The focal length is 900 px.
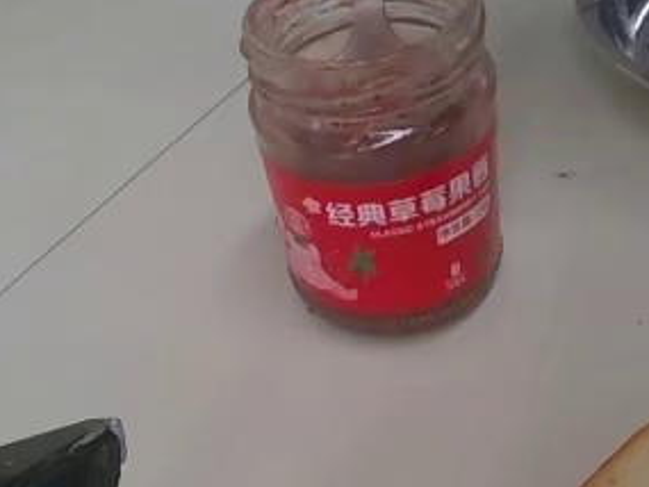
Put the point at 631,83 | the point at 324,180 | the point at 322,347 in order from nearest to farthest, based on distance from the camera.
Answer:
the point at 324,180 → the point at 322,347 → the point at 631,83

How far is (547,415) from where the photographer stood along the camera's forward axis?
0.22m

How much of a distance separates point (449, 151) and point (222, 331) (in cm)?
8.7

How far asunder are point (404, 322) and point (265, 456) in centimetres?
5.0

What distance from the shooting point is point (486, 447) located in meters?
0.21

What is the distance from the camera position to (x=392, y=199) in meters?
0.21

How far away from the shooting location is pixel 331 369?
0.786 feet

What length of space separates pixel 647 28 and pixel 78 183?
203mm

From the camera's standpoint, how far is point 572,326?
0.24 meters

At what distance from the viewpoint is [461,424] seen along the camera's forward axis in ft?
0.72

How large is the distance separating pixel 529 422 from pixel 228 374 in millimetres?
81

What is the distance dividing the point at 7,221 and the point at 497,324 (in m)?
0.17

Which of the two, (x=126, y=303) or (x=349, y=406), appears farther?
(x=126, y=303)

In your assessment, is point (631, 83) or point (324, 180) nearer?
point (324, 180)

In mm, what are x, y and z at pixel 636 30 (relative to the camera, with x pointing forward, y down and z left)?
(315, -72, -107)

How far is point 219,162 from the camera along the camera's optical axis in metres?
0.31

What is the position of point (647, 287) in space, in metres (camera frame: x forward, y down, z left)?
(0.244, 0.012, -0.089)

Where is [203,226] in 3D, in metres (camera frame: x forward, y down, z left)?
(0.291, -0.005, 0.038)

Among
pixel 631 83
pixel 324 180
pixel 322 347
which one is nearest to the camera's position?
pixel 324 180

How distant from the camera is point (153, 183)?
0.31 m

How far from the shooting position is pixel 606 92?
12.25 inches

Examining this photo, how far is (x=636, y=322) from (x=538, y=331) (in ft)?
0.09
